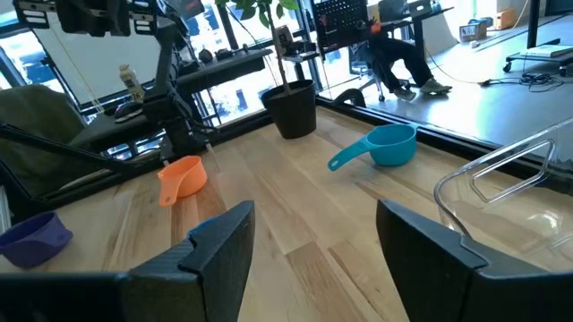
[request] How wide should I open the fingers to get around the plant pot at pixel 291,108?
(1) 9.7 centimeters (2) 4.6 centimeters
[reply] 1
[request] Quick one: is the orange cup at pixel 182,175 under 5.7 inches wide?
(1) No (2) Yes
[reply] 2
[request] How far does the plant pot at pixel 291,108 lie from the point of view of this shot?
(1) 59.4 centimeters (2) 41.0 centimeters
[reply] 1
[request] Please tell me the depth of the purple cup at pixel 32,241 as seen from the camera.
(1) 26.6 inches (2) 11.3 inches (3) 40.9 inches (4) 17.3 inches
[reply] 4
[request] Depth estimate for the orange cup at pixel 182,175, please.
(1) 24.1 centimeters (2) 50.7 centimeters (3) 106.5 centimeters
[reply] 2
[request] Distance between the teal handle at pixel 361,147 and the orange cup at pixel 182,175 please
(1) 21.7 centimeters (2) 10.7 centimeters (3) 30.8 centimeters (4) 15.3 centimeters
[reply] 3
